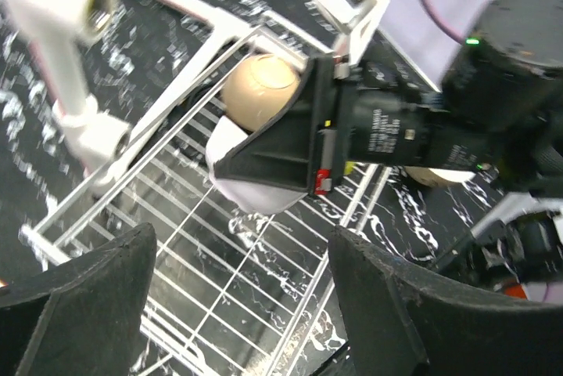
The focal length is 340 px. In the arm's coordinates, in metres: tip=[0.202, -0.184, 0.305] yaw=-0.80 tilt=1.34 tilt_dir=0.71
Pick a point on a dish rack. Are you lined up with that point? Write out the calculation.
Dish rack: at (242, 285)
Spot straight below the gripper: (181, 311)
Offset right in the picture ≈ 0.074 m
Offset up in the picture ≈ 0.034 m
Picture right, in the arm's axes = (cos(yaw), sin(yaw)) = (cos(-0.80), sin(-0.80)) = (0.697, -0.717)
Picture up, in the arm's axes = (-sin(yaw), cos(yaw)) = (0.717, 0.697)
Move = offset right × picture right + offset up × picture up = 0.074 × (0.697, -0.717) + 0.034 × (0.717, 0.697) = (0.076, -0.029) m
Goal = tip + move = (0.202, -0.184) + (0.076, -0.029) = (0.278, -0.213) m
Length of the move = √(0.076² + (-0.029)²) = 0.081 m
Lined up (within 0.02 m)? 0.081 ≥ 0.02, so no
